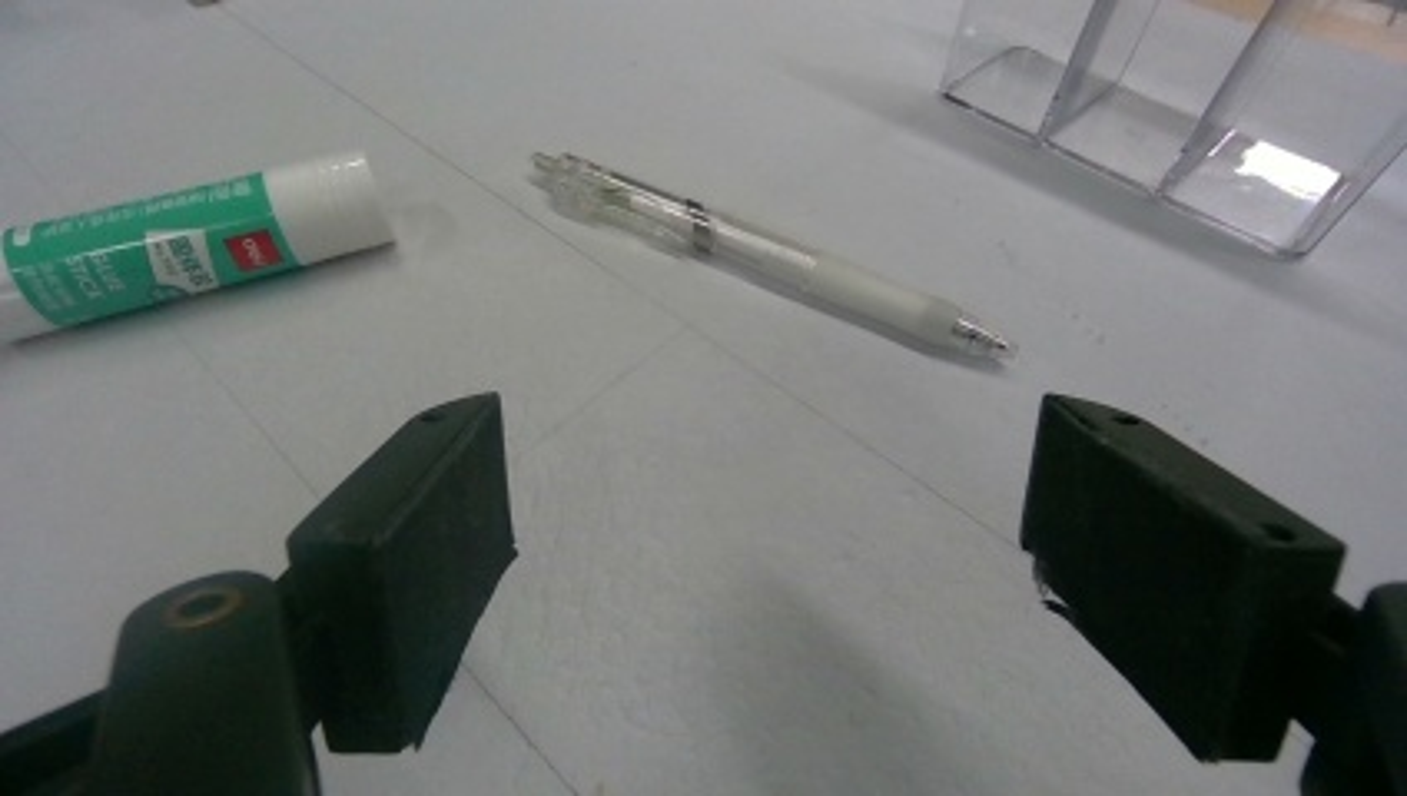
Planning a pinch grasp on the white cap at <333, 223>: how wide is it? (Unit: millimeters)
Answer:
24
